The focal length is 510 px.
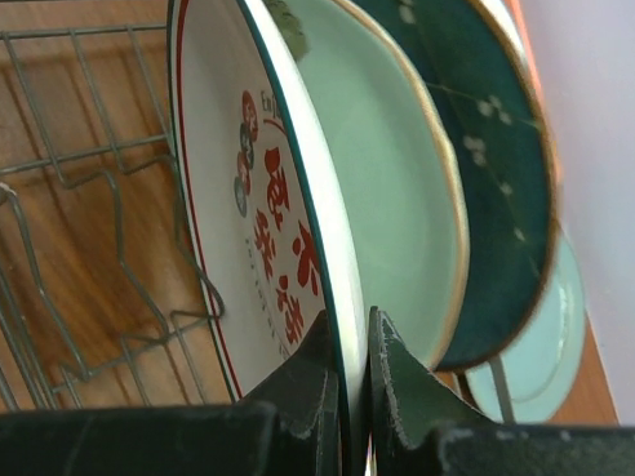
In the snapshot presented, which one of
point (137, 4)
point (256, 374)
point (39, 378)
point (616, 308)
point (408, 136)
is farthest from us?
point (616, 308)

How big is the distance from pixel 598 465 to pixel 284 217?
0.492 ft

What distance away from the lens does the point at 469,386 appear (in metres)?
0.45

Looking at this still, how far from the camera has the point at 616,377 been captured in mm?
613

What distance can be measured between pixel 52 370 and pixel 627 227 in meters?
0.54

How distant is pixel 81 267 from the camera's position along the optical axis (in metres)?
0.29

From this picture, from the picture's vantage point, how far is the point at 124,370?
0.30m

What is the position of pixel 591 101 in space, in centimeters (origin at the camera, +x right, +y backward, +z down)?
(27.3, -48.5, -13.7)

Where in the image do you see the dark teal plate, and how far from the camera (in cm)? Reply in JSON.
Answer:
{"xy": [492, 139], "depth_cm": 20.6}

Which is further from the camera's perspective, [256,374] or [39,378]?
[39,378]

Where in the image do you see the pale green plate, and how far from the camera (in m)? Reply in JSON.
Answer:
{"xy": [389, 192], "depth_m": 0.197}

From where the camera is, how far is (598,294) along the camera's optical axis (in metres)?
0.58

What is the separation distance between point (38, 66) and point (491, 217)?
247mm

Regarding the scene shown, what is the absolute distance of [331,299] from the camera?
10.1 centimetres

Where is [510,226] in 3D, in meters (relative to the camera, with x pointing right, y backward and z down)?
(0.080, -0.205, -0.005)

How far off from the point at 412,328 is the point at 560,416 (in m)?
0.17

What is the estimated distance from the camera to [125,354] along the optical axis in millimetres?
279

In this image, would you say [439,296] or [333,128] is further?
[333,128]

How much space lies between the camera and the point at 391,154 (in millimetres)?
191
